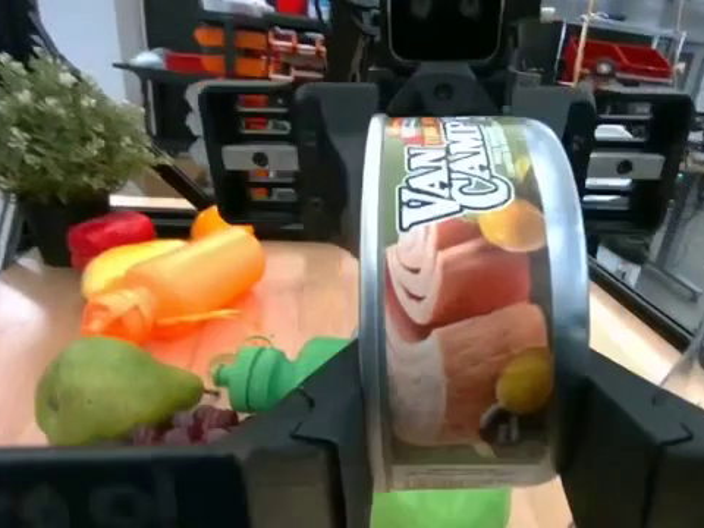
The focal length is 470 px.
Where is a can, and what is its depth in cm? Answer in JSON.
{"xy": [473, 316], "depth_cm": 7.9}
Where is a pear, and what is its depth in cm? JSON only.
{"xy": [110, 389], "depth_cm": 27.9}
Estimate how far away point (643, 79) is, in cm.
451.1
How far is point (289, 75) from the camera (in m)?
2.23
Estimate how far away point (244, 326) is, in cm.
46.9
